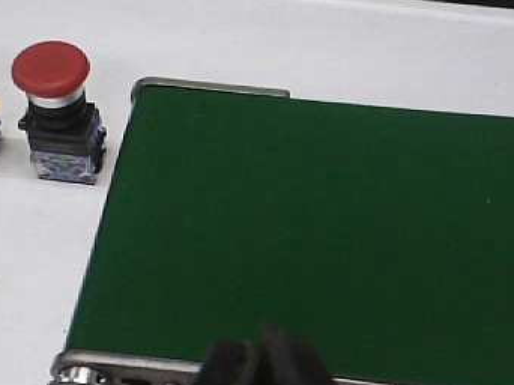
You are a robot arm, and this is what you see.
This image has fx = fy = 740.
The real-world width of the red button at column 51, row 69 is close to 3.7 cm.
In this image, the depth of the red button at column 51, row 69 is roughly 36.9 cm.
